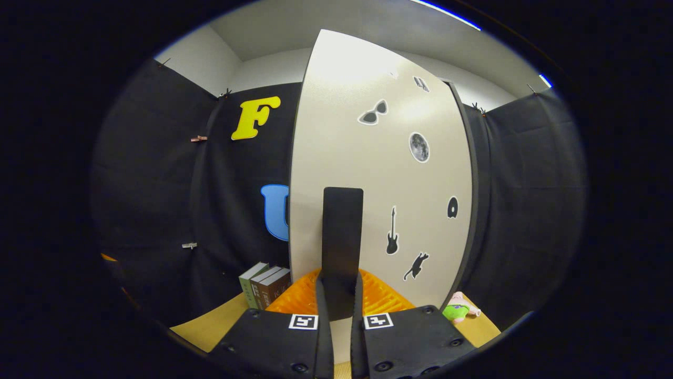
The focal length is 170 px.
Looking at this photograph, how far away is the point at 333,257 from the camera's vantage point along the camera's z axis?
119 mm

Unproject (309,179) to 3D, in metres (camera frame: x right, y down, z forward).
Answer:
(-0.027, -0.016, 0.164)

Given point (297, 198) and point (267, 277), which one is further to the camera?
point (267, 277)

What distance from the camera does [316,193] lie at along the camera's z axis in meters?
0.166

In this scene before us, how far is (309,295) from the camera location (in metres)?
0.098

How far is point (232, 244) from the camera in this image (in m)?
0.753

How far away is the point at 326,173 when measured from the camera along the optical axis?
0.171 metres

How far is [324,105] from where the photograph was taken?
170 mm

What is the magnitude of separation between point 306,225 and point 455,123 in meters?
0.364

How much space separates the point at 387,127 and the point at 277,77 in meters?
1.088

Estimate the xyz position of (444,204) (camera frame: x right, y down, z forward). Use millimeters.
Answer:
(183, 21, 249)

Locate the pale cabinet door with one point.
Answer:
(378,173)

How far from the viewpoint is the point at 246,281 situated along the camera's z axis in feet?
1.314

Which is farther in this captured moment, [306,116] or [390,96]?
[390,96]

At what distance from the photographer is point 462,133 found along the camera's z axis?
0.899 feet

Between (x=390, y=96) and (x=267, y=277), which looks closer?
(x=390, y=96)

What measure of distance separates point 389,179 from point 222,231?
923 mm

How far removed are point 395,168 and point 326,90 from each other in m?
0.143
